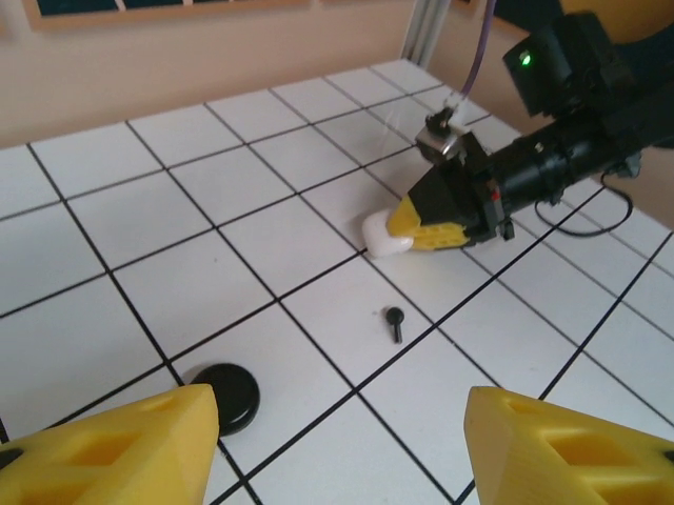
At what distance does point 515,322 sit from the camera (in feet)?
1.281

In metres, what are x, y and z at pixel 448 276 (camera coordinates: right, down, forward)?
(0.112, 0.021, 0.413)

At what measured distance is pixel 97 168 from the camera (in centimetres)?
41.9

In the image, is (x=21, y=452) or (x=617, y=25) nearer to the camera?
(x=21, y=452)

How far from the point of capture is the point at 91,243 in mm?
360

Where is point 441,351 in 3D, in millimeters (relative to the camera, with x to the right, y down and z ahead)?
(91, 83, 354)

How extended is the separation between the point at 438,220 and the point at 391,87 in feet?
1.267

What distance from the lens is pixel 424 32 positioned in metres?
0.734

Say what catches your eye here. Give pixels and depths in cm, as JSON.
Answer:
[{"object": "round black case", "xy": [224, 395], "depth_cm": 27.8}]

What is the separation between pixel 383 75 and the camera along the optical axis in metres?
0.684

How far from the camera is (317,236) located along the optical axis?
0.416 m

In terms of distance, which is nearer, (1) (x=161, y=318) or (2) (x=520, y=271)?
(1) (x=161, y=318)

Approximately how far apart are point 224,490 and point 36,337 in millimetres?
175

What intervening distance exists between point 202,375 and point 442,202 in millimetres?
233

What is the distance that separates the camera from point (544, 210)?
0.519 m

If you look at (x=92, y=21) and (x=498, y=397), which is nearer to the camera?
(x=498, y=397)

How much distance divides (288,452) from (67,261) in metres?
0.238

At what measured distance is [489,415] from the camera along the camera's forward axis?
0.080m
